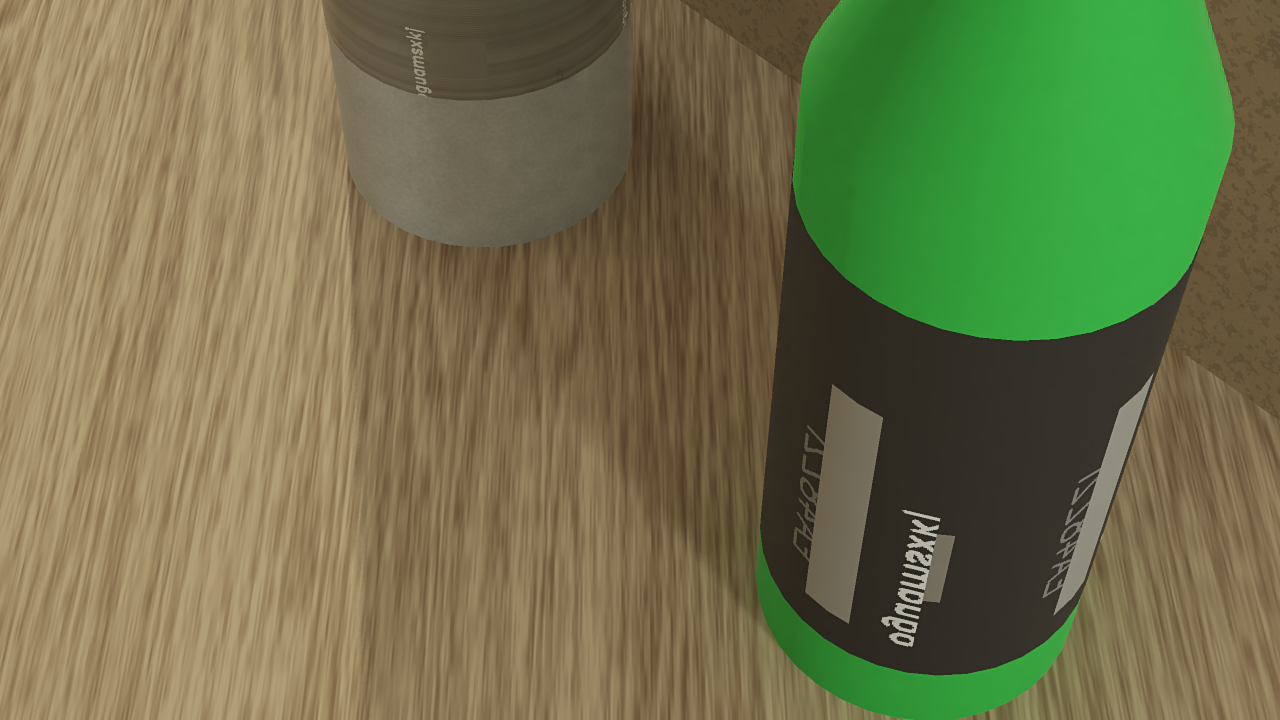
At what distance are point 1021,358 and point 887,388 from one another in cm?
2.0

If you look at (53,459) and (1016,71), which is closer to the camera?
(1016,71)

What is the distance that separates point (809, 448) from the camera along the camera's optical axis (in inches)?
11.04

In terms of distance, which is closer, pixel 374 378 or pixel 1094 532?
pixel 1094 532

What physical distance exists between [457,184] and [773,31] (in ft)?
0.278

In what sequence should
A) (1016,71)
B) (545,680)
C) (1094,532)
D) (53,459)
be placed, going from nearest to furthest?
1. (1016,71)
2. (1094,532)
3. (545,680)
4. (53,459)

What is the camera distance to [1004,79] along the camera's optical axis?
0.220 m

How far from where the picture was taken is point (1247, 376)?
14.09 inches

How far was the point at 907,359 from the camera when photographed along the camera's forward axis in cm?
25.0

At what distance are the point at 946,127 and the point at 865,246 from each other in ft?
0.071

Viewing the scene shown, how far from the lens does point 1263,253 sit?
33.8 centimetres

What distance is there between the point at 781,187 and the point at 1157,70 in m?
0.176

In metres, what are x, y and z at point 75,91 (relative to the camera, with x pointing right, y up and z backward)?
(-0.122, 0.058, -0.414)

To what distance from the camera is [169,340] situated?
1.211 ft

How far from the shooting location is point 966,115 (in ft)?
0.734

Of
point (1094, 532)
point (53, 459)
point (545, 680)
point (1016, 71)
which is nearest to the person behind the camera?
point (1016, 71)

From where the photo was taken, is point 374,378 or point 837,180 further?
point 374,378

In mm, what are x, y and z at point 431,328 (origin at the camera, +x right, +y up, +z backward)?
(-41, 6, -371)

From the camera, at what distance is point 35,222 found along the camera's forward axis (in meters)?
0.389

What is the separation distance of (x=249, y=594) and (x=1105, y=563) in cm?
15.0

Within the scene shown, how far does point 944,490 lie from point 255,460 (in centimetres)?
14.1

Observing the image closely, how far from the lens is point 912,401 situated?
0.255 meters

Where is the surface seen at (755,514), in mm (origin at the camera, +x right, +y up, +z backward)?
(21, -28, -344)
